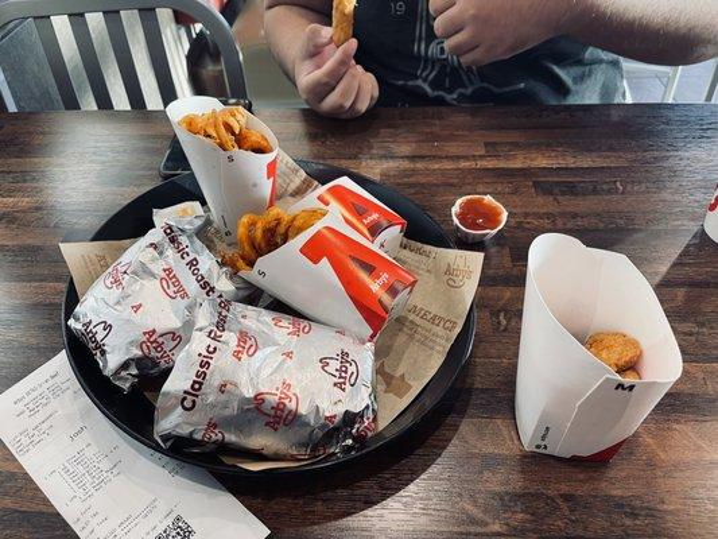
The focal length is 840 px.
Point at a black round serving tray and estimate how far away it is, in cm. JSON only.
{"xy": [143, 411], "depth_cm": 65.2}
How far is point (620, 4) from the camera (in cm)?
89.9
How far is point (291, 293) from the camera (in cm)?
68.6
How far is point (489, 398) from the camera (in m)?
0.682
